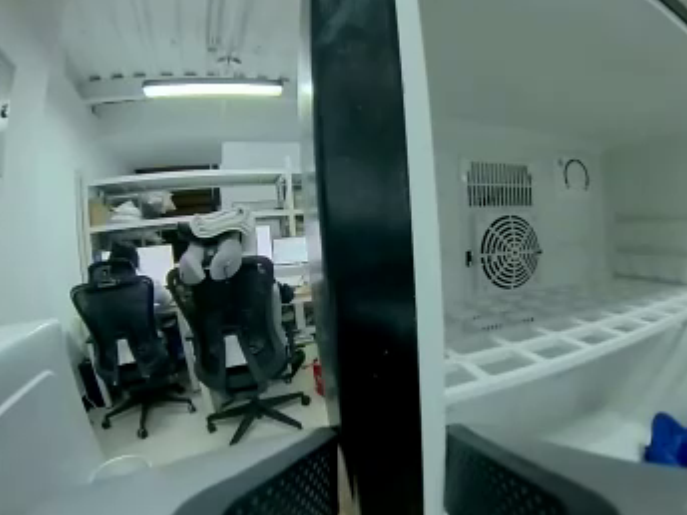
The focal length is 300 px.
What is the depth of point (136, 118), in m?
2.499
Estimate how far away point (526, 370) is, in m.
0.135
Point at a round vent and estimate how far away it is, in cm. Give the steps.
Location: (508, 244)
Endpoints: (510, 216), (510, 288)
Span in pixels = 288 - 216 = 72 px
Physical span ~ 7.8 cm
Distance = focal length * physical span / span in pixels = 300 * 7.8 / 72 = 32.5 cm
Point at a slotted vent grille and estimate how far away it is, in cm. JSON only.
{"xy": [494, 184], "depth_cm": 31.2}
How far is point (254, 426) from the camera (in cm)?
175.7
